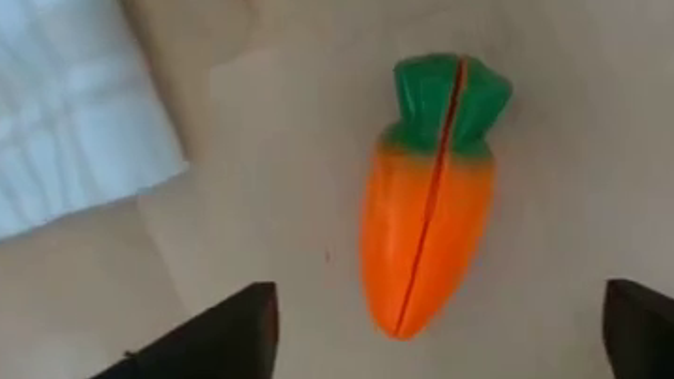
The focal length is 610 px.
**Question:** If I'm looking through this camera, how far away is the carrot seen at (428, 218) in centimeters? Digits only.
**Answer:** 16.0

**Question:** If I'm looking through this camera, how far away is pixel (628, 199) in centimeters? Digits only.
**Answer:** 17.9

**Question:** If I'm looking through this camera, how far away is pixel (233, 288) in centimeters? Digits only.
**Answer:** 22.7

**Question:** If I'm looking through this camera, how far away is pixel (245, 303) in centimeters? Digits only.
**Answer:** 9.3

